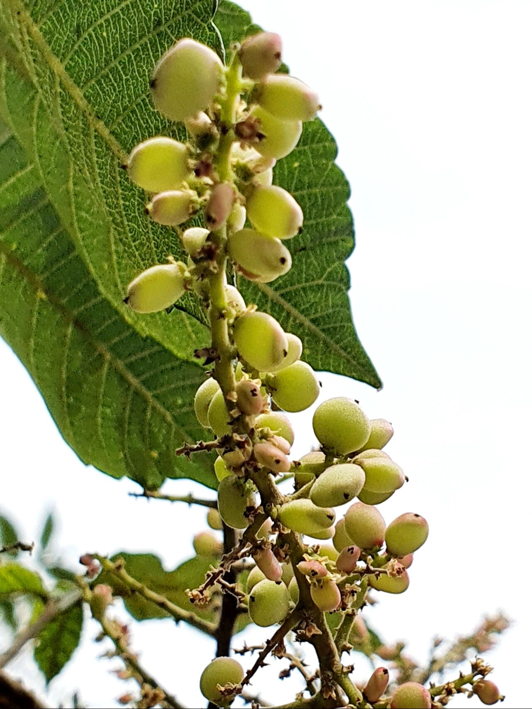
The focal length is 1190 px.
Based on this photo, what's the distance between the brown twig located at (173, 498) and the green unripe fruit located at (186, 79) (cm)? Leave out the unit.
8.6
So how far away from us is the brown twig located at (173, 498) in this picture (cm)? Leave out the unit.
18.5
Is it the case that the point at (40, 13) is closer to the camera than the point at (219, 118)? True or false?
False.
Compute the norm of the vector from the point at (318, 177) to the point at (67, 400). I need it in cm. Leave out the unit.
6.0
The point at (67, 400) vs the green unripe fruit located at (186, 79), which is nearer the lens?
green unripe fruit located at (186, 79)
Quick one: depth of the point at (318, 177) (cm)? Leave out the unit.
16.1
